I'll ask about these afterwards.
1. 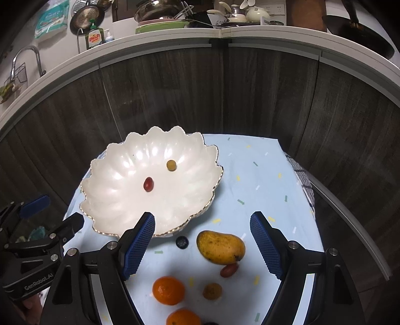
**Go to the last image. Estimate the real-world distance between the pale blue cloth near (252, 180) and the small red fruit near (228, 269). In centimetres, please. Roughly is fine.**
19

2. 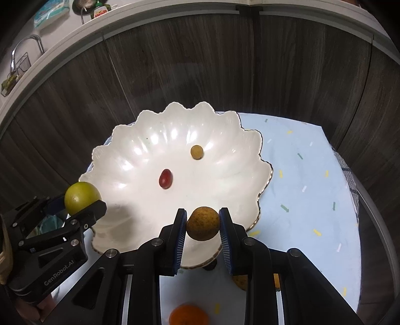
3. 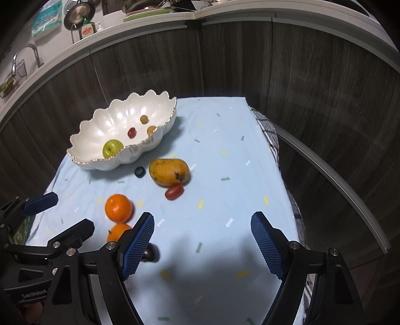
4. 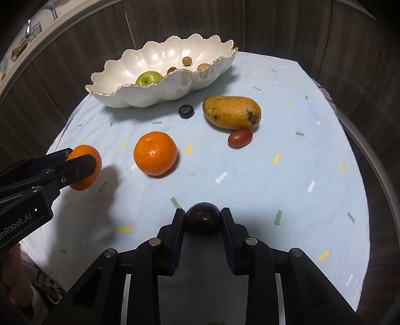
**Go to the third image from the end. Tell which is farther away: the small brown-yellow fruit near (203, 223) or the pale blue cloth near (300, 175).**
pale blue cloth

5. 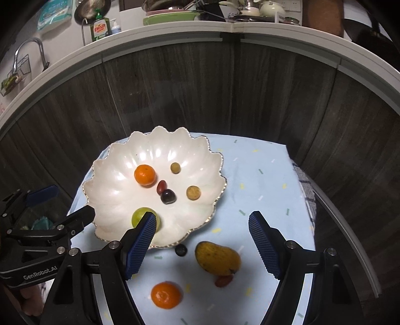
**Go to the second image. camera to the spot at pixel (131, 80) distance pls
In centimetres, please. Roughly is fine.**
34

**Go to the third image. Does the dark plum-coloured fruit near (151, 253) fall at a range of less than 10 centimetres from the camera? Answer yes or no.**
no

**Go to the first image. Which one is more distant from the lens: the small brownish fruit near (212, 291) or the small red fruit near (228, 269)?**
small red fruit

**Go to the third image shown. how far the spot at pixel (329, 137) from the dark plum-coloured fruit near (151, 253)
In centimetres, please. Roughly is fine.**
41

